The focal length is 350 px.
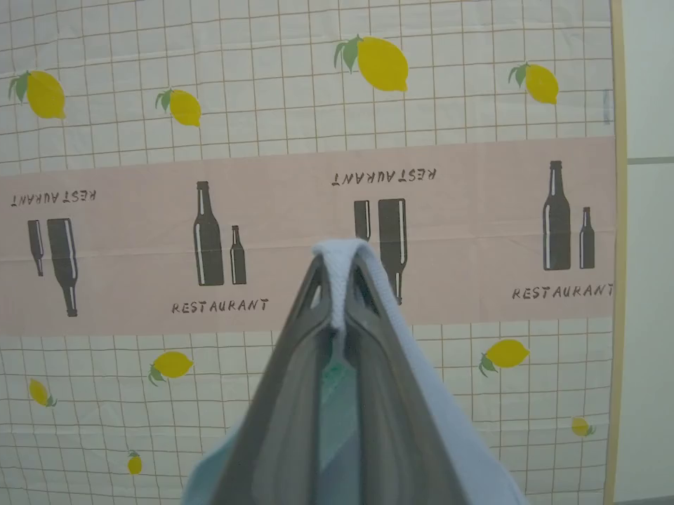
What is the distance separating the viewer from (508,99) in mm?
544

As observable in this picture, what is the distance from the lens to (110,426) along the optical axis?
0.621 m

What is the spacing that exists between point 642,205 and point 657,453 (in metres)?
0.464

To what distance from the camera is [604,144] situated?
1.815 ft

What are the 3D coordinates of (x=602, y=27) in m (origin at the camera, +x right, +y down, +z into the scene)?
(0.427, -0.363, 0.529)

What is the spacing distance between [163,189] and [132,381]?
13.99 inches

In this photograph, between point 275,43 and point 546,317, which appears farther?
point 546,317

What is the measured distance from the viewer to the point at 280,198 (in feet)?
1.854

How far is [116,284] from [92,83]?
1.139 ft

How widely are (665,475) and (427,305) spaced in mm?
575

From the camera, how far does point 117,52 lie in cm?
53.5

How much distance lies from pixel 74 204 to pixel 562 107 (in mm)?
835

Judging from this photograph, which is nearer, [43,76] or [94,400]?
[43,76]

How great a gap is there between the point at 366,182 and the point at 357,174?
21 mm

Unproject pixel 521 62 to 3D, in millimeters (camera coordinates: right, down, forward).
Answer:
(295, -305, 537)

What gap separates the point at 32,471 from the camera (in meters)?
0.637

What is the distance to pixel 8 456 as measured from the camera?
24.93 inches

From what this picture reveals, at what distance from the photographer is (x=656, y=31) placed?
0.530 metres

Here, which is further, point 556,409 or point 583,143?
point 556,409

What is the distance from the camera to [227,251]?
1.893ft

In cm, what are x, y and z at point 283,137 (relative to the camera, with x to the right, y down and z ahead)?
(-8.7, -19.1, 55.2)
